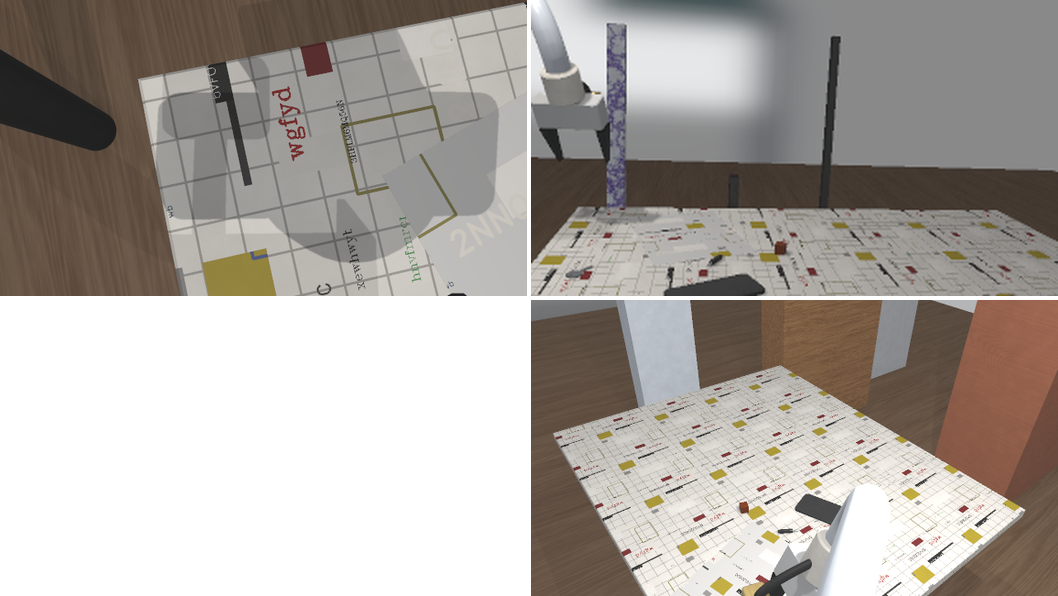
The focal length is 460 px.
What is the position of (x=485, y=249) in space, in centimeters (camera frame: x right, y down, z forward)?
(13.1, 6.0, 26.7)

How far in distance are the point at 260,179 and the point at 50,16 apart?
0.965m

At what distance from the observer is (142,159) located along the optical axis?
1015 mm

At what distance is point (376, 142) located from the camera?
27.1 centimetres

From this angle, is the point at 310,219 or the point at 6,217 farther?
the point at 6,217

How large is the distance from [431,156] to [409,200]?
3.1 centimetres

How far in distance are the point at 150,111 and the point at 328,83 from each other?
0.107 meters

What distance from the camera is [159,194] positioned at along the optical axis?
1009 mm

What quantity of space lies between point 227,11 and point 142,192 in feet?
1.500

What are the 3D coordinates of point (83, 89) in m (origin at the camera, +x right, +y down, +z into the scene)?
(-0.405, -0.132, 1.025)

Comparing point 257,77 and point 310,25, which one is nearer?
point 257,77

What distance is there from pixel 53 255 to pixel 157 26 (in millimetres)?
558

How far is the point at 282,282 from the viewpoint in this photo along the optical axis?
0.260m

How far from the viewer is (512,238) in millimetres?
269

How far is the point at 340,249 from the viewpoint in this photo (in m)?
0.264

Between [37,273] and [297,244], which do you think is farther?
[37,273]

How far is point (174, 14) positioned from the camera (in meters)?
1.053

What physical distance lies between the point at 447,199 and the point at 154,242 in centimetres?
82.6

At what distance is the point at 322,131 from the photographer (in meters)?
0.270

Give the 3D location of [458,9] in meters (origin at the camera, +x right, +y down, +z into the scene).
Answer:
(0.467, -0.331, 1.088)

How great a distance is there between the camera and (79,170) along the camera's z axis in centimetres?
100.6
